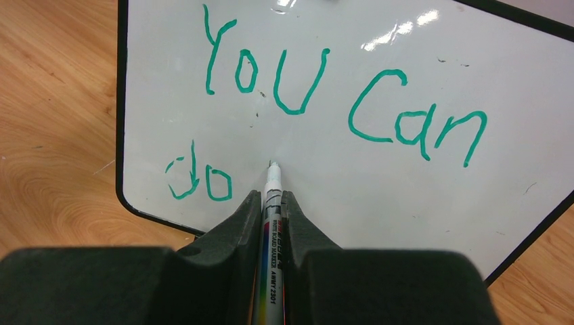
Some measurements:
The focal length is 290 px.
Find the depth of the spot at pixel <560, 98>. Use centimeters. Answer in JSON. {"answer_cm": 15.8}
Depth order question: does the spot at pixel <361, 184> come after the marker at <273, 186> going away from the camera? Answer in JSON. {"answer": true}
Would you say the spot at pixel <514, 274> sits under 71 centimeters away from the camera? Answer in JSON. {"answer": true}
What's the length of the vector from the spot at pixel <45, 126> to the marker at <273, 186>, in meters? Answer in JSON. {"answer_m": 0.266}
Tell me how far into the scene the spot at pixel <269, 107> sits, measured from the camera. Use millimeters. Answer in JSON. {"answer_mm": 194}
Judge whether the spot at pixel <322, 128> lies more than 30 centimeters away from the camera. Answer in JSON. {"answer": false}
